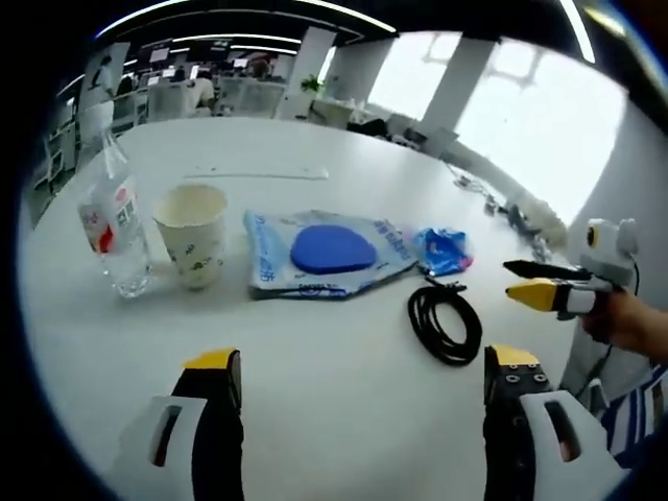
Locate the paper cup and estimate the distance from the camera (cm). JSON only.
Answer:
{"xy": [194, 234], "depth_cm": 13.3}

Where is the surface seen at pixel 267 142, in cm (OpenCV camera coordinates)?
(-24.2, -31.8, 51.6)

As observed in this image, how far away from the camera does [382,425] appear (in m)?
0.14

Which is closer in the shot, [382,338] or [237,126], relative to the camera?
[382,338]

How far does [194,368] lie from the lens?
0.07 meters

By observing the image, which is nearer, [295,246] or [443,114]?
[295,246]

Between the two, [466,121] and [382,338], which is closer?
[382,338]

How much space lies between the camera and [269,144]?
511 mm

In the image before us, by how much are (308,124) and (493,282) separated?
36.08 inches

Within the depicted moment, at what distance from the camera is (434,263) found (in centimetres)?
32.9

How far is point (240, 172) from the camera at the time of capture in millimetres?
356

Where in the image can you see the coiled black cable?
(446, 325)

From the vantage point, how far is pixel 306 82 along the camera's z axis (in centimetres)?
266.3

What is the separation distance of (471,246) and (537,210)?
41.92 inches

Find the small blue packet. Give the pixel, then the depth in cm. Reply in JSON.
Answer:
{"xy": [443, 249], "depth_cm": 35.6}

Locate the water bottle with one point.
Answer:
(114, 220)

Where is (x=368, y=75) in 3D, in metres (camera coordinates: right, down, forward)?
(0.277, -3.777, 3.437)

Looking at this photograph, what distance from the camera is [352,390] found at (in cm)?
16.2

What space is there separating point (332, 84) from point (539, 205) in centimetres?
534.4

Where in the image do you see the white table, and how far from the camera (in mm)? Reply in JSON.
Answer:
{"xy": [344, 407], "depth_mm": 148}

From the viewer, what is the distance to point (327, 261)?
247mm

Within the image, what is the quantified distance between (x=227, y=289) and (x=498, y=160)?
259.1cm
